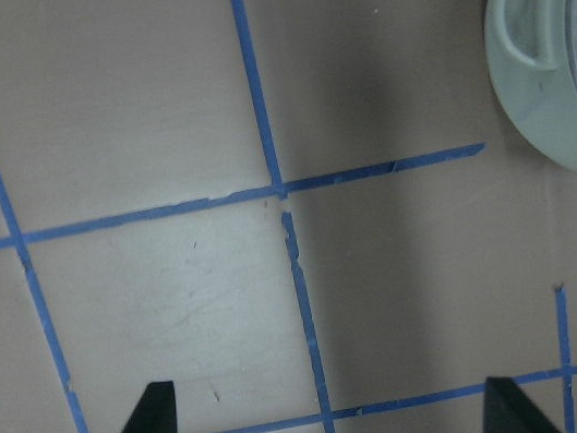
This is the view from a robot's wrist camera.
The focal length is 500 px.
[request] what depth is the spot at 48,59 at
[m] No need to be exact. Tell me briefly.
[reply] Seen from the camera, the spot at 48,59 lies at a depth of 0.41 m.
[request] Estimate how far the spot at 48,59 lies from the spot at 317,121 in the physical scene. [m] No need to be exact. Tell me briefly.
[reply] As the crow flies, the spot at 317,121 to the spot at 48,59 is 0.23 m.
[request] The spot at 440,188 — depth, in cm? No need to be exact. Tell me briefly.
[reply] The range from the camera to the spot at 440,188 is 45 cm.
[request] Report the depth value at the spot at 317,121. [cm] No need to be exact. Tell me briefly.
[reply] The estimated depth of the spot at 317,121 from the camera is 43 cm.
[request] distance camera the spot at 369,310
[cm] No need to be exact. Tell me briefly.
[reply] The spot at 369,310 lies at roughly 48 cm from the camera.
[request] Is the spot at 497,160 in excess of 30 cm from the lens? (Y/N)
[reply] Y
